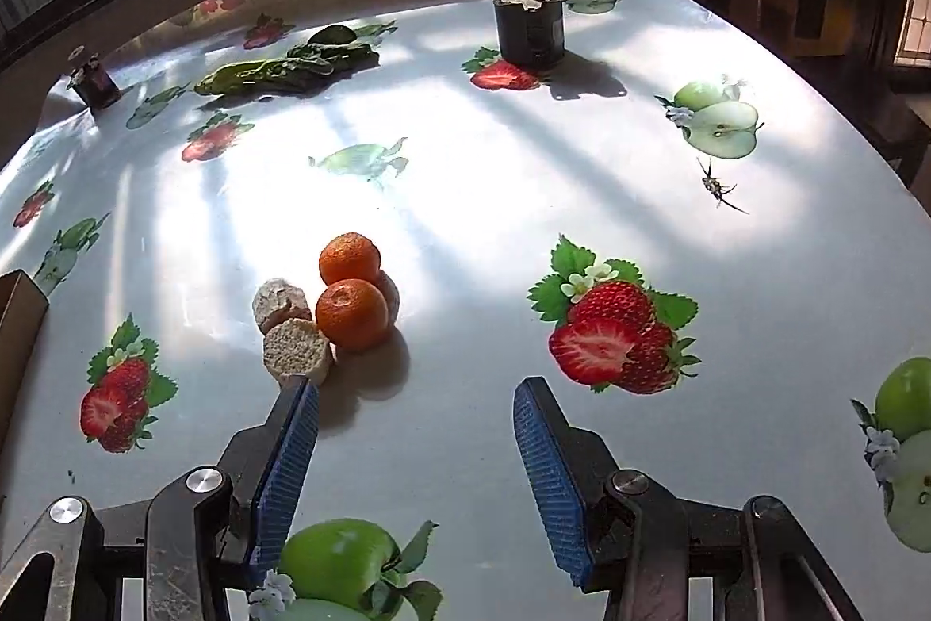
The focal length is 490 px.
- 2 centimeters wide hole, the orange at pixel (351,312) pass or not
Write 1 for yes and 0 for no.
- 0
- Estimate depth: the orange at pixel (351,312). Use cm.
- 21.4 centimeters
